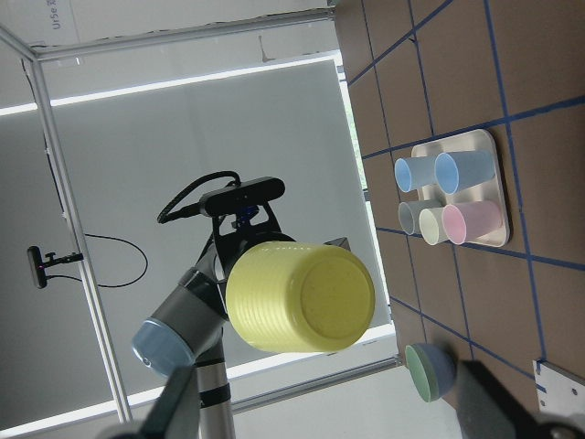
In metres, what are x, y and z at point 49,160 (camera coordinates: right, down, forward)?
(-0.702, -0.159, 1.193)

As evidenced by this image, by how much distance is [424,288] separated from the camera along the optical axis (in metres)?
1.164

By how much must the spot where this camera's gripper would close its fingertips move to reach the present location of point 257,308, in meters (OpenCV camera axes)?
(-0.038, 0.001, 0.121)

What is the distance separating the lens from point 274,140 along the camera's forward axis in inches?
92.98

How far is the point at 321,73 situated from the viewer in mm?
2373

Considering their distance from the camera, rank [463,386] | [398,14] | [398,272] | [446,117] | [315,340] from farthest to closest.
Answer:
[398,272]
[398,14]
[446,117]
[315,340]
[463,386]

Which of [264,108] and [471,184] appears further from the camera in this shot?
[264,108]

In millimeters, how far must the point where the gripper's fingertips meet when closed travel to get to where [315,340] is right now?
93

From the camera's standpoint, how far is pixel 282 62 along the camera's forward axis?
2333 mm

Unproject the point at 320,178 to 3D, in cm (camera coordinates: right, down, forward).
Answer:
(12.9, -21.7, 241.4)

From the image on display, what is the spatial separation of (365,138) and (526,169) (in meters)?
0.700

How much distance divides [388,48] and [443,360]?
80.0 centimetres

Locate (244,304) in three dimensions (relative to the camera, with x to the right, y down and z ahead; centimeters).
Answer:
(-3.7, 6.1, 29.6)

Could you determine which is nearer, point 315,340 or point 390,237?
point 315,340

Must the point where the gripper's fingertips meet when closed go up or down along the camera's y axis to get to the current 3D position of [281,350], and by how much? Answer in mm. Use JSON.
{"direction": "down", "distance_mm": 28}

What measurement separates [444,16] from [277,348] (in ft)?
2.502

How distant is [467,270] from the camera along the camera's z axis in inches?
36.61

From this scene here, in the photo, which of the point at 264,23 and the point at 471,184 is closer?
the point at 471,184

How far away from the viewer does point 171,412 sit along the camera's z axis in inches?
4.52

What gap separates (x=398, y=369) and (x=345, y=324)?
144.8 cm

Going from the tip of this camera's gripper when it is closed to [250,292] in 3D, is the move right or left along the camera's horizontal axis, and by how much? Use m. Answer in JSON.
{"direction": "left", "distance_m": 0.043}

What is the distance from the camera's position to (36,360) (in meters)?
2.209

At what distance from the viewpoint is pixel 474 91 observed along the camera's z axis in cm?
77.0

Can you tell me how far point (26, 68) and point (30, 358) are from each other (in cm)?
166.7

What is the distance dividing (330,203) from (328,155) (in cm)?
27.2

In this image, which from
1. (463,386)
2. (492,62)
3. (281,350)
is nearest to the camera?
(463,386)

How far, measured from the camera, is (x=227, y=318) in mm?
526
